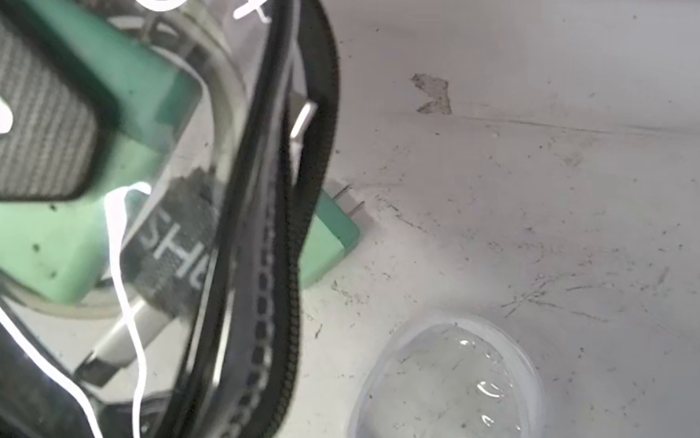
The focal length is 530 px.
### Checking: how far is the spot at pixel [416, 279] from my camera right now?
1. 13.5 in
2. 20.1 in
1

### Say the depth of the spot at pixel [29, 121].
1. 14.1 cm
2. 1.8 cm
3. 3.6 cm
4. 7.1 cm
4

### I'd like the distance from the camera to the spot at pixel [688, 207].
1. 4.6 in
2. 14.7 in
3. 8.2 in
2

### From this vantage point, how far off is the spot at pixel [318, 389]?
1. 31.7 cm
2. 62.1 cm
1

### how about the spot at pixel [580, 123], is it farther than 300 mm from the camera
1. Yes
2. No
1

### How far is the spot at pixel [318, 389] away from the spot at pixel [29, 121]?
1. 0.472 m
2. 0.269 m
2

